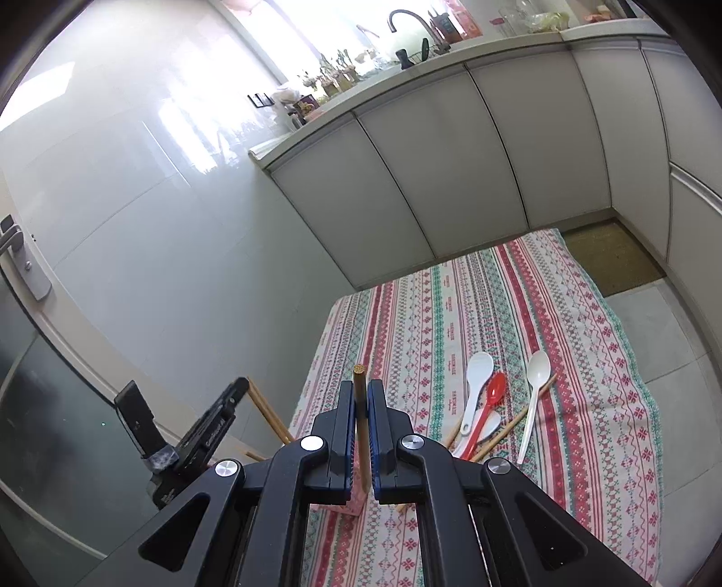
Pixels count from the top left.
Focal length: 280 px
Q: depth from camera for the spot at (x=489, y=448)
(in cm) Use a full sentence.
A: In camera coordinates, the spot at (x=489, y=448) has a depth of 29.5cm.
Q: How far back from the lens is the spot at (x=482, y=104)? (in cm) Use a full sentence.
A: In camera coordinates, the spot at (x=482, y=104) has a depth of 61.2cm.
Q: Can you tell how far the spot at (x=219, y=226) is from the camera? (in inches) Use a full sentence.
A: From where the picture was taken, the spot at (x=219, y=226) is about 27.2in away.
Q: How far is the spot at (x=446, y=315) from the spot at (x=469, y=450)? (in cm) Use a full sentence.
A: The direct distance between the spot at (x=446, y=315) and the spot at (x=469, y=450) works out to 26.9cm.
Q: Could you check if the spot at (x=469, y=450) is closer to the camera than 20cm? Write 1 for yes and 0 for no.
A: 0
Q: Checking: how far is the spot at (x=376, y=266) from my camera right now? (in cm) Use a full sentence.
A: Measured from the camera, the spot at (x=376, y=266) is 115.8cm away.
